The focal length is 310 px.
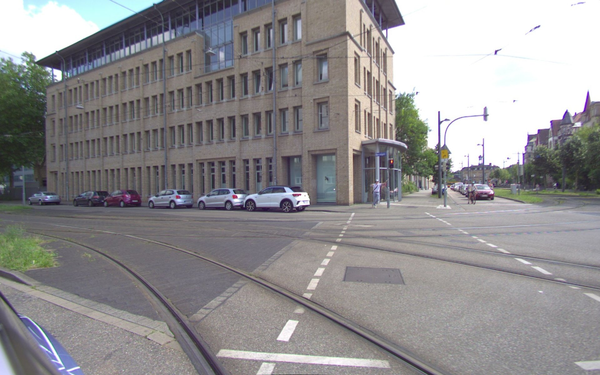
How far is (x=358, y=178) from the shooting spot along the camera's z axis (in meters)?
23.2

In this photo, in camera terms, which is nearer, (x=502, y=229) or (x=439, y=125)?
(x=502, y=229)

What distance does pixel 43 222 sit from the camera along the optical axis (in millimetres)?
14542

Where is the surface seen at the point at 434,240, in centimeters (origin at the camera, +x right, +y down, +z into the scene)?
(359, 136, 805)

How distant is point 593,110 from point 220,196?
8835 centimetres

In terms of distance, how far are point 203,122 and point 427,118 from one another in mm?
22351

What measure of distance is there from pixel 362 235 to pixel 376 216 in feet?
20.3

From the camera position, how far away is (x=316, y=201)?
74.7 feet

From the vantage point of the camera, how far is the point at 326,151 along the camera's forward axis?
2151cm

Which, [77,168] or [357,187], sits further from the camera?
[77,168]

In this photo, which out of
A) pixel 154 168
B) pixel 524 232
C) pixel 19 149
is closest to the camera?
pixel 524 232

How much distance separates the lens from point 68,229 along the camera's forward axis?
1177 centimetres

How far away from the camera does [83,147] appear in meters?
37.7

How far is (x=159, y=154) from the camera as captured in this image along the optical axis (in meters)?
30.4

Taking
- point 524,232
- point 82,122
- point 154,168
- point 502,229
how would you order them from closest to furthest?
point 524,232
point 502,229
point 154,168
point 82,122

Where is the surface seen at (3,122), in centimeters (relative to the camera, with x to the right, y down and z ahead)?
(-3734, -799, 3988)

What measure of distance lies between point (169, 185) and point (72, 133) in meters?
19.0

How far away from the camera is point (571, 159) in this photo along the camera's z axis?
43872 mm

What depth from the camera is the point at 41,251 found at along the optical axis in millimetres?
6632

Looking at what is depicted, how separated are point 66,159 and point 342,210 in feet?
127

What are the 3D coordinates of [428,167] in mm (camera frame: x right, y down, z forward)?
(15326, -2125, 35786)

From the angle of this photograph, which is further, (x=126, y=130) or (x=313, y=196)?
(x=126, y=130)

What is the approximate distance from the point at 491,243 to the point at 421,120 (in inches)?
1179
